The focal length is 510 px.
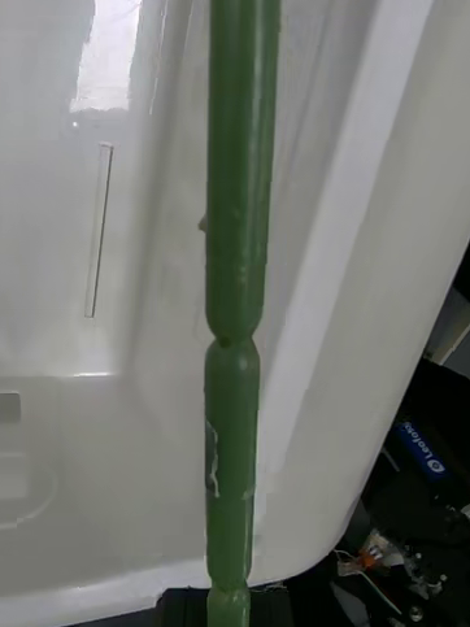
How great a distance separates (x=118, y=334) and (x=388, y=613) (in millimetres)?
399

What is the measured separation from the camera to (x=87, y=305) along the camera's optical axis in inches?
9.21

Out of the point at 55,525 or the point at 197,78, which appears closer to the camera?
the point at 197,78

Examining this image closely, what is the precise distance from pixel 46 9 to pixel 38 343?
132 millimetres

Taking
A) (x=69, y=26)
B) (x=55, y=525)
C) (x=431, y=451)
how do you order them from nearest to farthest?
1. (x=69, y=26)
2. (x=55, y=525)
3. (x=431, y=451)

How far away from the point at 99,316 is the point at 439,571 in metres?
0.29

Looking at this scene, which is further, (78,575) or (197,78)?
(78,575)

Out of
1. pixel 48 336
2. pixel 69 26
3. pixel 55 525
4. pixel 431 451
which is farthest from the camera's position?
pixel 431 451

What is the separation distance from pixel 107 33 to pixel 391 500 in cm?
36.6

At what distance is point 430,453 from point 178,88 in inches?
15.37

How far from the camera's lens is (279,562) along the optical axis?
40.6cm

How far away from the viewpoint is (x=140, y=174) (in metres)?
0.22

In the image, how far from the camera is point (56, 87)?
192 millimetres

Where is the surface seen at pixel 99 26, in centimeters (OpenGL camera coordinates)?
(-4.9, 10.4, -18.9)

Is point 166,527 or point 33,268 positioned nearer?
point 33,268

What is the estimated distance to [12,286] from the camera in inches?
8.53

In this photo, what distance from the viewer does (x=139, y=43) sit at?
197 millimetres

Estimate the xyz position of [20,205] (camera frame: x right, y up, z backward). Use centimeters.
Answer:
(-8.6, 4.3, -20.4)

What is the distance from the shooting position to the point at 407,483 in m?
0.40

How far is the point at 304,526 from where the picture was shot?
39.6cm

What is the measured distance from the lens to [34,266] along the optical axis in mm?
216

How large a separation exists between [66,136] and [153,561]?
28.0 cm

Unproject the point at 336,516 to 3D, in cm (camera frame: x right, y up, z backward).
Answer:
(8.3, -16.5, -40.6)
